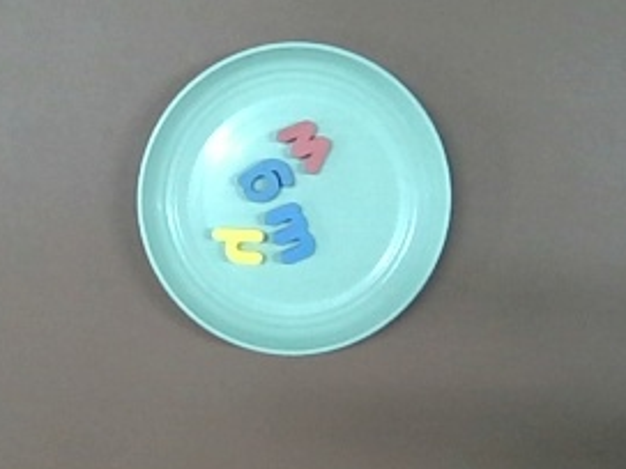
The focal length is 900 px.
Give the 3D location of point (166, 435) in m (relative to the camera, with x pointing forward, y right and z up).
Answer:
(0.608, -0.102, -0.140)

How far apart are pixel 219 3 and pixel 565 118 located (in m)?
0.24

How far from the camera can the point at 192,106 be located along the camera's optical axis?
57.8 cm

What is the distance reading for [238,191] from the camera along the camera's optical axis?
594 millimetres

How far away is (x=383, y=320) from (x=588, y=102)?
194mm

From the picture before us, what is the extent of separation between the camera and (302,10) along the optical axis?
0.59 metres

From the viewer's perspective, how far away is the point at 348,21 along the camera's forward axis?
1.952 ft

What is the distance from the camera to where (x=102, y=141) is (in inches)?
23.31

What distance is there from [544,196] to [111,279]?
11.54 inches

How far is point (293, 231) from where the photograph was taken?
596mm

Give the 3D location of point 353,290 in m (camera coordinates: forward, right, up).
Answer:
(0.600, 0.025, -0.038)

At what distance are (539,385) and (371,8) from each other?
27.5cm

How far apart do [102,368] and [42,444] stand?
0.07 metres

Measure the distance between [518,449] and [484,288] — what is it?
0.12 meters

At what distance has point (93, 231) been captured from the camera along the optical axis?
59.6 centimetres

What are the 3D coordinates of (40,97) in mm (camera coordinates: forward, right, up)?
(588, -183, 91)

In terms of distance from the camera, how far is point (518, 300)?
0.61 metres

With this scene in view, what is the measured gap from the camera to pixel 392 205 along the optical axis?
1.961ft
